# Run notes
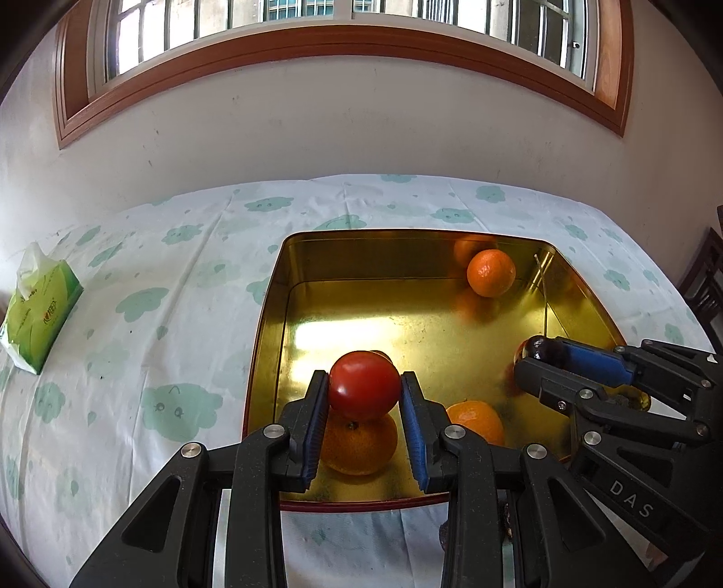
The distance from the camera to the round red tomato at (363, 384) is 101 mm.
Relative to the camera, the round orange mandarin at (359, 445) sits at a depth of 112 mm.
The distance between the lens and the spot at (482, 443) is 68 mm.
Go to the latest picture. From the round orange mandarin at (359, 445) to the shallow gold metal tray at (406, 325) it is 107 mm.
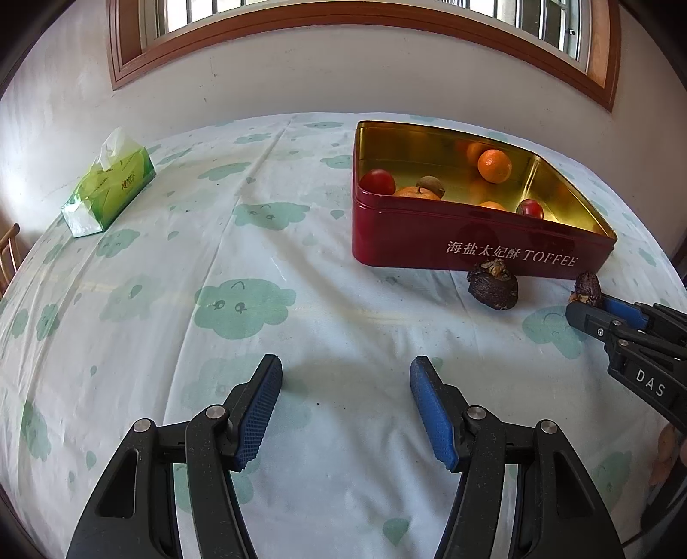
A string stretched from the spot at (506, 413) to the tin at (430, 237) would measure 109 mm.
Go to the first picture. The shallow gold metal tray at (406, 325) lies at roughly 202 mm from the camera.
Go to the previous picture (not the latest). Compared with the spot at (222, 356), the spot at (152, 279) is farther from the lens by 56 mm.
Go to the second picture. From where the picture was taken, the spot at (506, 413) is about 107 mm away.
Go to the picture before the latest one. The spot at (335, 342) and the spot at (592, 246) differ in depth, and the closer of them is the spot at (335, 342).
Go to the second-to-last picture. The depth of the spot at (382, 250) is 214 mm.
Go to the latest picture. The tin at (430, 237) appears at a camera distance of 150 mm.
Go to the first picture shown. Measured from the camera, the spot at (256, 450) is 65 mm away.
